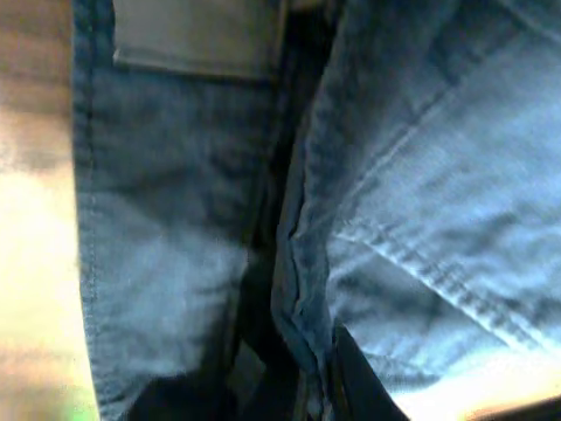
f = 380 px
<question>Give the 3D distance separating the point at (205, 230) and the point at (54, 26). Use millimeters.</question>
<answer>roughly 52 mm</answer>
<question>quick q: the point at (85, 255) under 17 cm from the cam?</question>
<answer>yes</answer>
